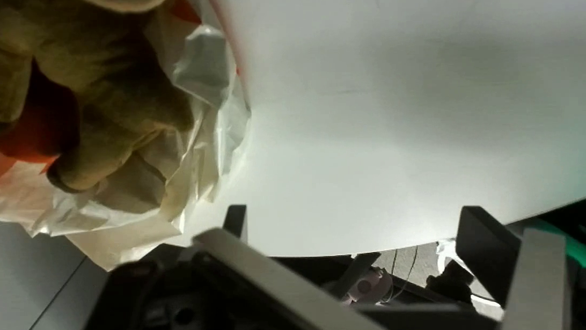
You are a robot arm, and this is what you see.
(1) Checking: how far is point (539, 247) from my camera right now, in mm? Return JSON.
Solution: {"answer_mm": 118}
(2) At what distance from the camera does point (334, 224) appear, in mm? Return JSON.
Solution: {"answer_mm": 309}
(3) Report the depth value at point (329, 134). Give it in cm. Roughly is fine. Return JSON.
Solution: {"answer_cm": 25}
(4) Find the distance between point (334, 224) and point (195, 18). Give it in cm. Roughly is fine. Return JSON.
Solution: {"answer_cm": 18}
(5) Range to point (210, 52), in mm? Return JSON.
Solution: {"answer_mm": 196}
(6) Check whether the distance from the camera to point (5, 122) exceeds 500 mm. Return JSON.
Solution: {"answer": false}
